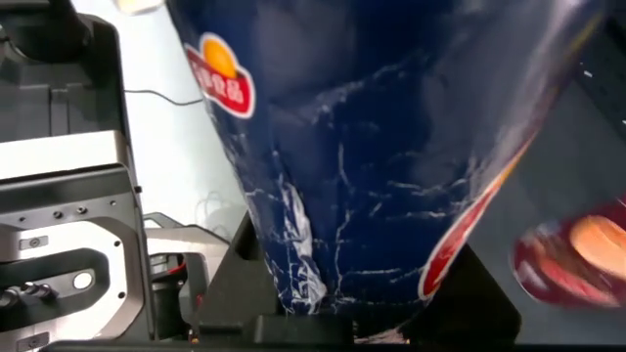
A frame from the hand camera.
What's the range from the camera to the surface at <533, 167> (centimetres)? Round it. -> 34
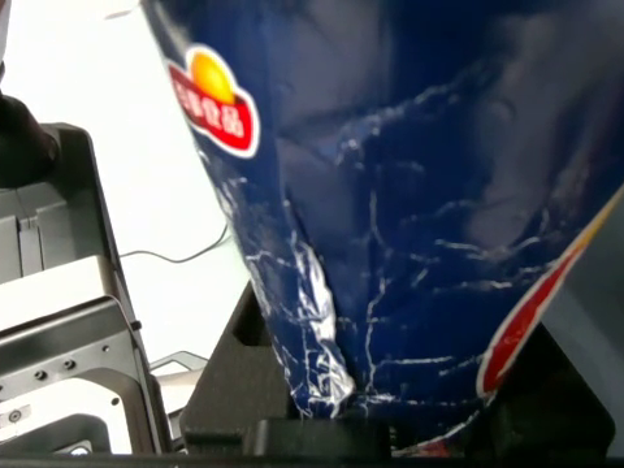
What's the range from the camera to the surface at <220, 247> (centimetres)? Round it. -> 130
